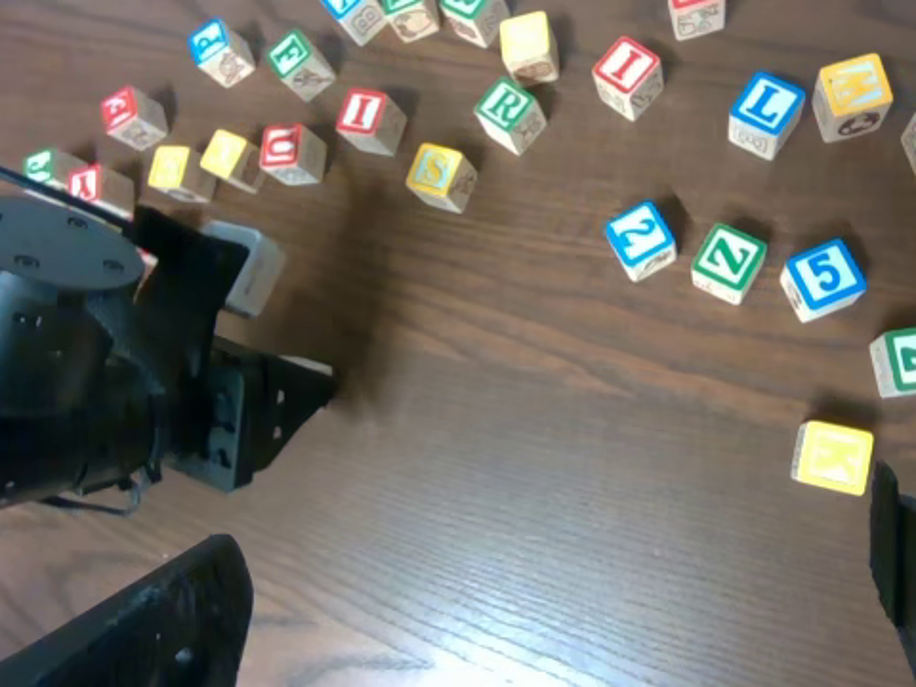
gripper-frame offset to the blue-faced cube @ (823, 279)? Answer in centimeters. 14.2 cm right; 3.1 cm down; 22.6 cm forward.
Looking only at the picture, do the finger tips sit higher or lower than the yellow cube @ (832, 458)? Lower.
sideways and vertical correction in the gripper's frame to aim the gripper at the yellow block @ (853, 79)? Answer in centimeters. 16.5 cm right; 6.2 cm up.
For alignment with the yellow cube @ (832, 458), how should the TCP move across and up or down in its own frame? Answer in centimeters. 14.0 cm right; 10.5 cm down.
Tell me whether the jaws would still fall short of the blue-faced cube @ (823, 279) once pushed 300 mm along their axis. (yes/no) No.
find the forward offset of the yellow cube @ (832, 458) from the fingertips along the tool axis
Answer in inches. 7.0 in.
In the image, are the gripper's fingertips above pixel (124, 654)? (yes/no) Yes.
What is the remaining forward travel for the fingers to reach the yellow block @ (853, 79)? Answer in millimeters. 284 mm.
